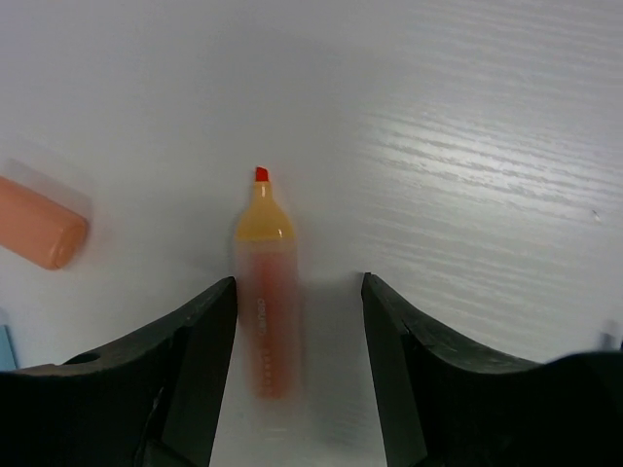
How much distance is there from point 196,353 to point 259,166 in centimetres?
7.6

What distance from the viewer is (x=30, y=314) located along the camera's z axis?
0.518ft

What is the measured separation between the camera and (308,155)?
14.7 cm

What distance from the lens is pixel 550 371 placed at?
0.128 ft

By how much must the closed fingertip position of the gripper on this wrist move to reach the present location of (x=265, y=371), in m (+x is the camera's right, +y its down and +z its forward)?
(-0.014, 0.034, 0.004)

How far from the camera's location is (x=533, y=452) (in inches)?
1.66

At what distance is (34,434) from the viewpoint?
0.156ft

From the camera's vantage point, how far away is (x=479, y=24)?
14.0 cm

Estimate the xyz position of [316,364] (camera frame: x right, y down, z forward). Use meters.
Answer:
(0.001, 0.051, 0.152)

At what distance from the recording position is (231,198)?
0.491 ft

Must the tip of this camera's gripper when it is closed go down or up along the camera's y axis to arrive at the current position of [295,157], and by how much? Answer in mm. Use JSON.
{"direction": "up", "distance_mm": 50}

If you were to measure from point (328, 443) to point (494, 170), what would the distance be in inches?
4.92

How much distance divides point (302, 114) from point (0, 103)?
122mm

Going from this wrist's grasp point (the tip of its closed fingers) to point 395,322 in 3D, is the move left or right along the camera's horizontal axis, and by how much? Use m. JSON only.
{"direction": "right", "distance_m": 0.026}

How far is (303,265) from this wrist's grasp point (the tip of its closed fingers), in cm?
0.8

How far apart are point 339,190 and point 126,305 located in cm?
9.7

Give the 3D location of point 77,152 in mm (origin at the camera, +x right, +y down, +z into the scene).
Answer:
(-94, -34, 152)

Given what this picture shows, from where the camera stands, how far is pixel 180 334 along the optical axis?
0.092m

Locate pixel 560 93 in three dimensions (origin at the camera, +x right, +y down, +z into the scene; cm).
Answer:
(9.1, -5.3, 14.0)

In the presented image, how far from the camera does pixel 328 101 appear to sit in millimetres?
145

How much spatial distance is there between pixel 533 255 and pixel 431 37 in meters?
0.090

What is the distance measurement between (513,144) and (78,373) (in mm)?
150
